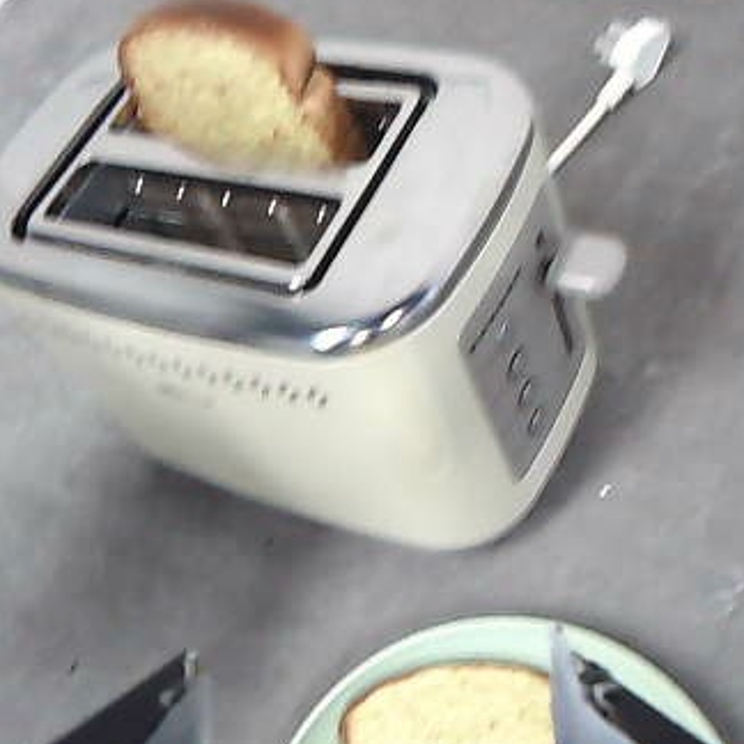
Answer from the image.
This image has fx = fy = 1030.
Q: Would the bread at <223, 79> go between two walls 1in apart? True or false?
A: False
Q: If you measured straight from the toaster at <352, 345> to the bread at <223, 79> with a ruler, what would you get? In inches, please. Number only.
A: 5.7
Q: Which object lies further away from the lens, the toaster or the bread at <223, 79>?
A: bread
